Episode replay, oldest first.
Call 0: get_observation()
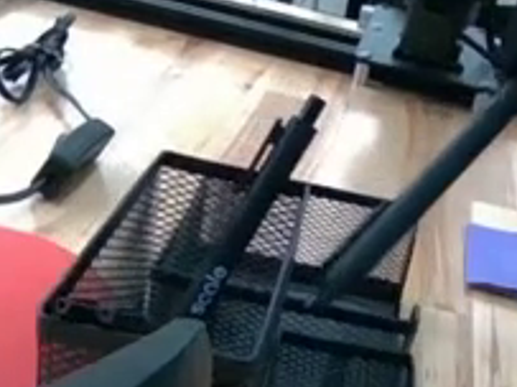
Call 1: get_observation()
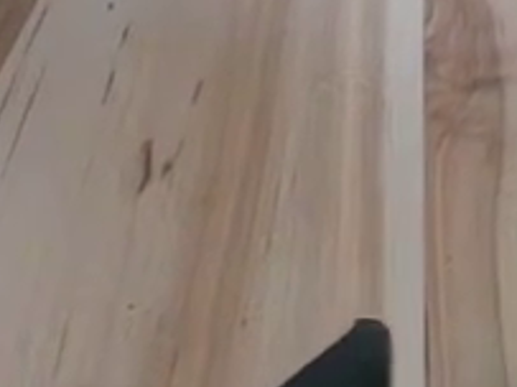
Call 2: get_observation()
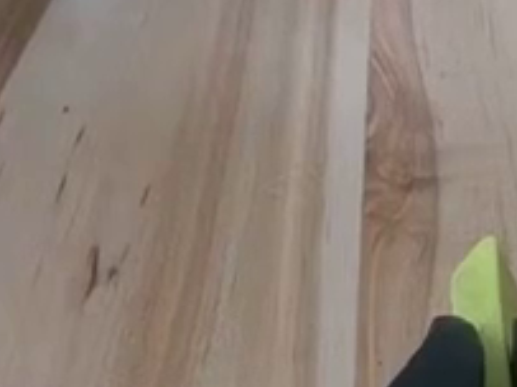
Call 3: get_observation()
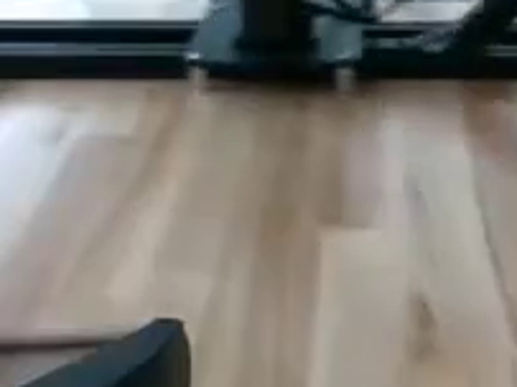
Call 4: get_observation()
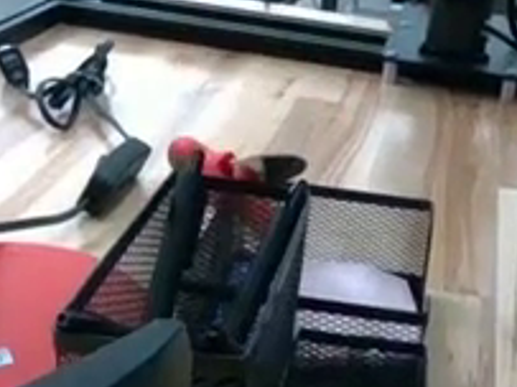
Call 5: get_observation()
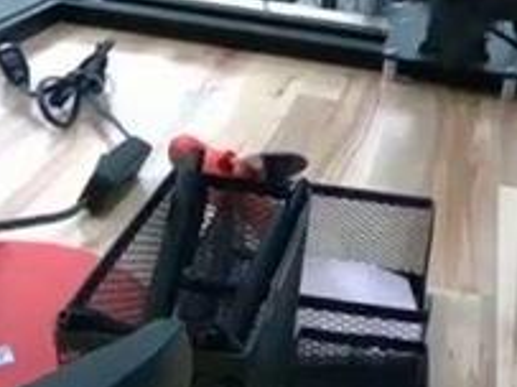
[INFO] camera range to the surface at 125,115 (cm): 63.8
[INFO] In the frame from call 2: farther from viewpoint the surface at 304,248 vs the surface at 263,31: surface at 263,31
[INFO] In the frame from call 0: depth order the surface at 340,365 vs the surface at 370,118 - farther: surface at 370,118
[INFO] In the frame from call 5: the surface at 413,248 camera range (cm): 42.3
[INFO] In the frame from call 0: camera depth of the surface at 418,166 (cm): 57.7
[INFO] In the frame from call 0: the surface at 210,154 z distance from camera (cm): 54.3
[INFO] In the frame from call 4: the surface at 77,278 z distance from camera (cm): 39.5
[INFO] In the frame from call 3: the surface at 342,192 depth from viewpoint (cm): 50.0
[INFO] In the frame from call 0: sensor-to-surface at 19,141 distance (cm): 51.7
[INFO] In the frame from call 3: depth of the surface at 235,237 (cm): 47.0
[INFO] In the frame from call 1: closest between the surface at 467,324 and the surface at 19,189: surface at 467,324
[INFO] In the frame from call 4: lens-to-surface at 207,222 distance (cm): 30.3
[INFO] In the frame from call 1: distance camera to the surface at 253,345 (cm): 12.6
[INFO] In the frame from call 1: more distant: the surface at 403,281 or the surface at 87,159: surface at 87,159
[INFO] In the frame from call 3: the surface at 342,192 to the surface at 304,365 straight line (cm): 15.0
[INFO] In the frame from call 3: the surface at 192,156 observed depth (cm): 55.4
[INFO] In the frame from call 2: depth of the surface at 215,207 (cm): 17.7
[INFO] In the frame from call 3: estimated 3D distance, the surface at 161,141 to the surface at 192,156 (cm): 3.5
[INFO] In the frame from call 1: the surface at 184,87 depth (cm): 17.0
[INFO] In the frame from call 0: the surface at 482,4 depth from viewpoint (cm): 70.3
